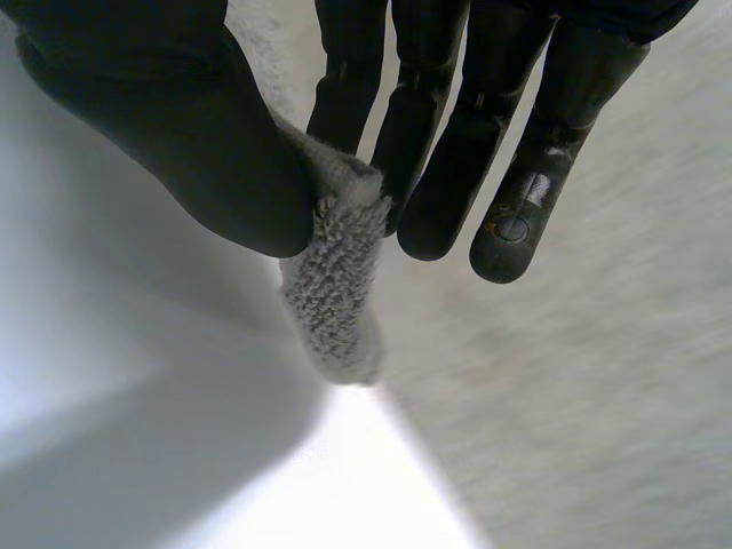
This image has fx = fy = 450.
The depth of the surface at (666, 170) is 0.485 metres.
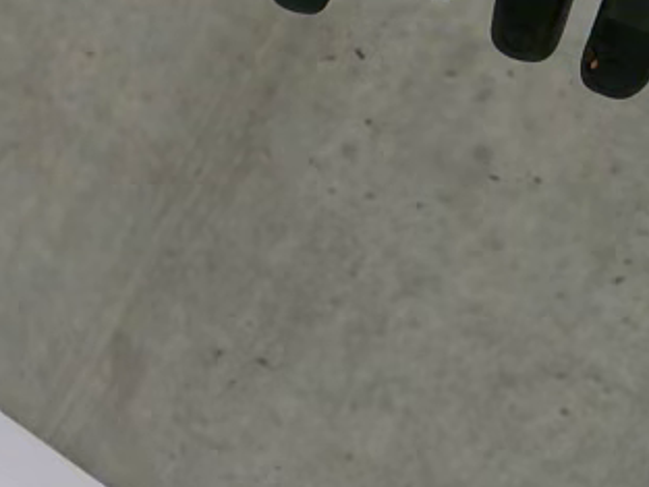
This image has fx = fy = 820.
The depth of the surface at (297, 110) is 0.679 metres.
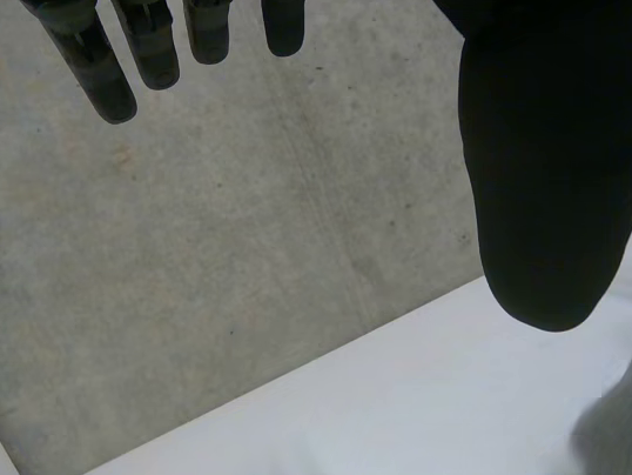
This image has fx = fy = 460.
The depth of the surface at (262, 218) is 0.713 metres.
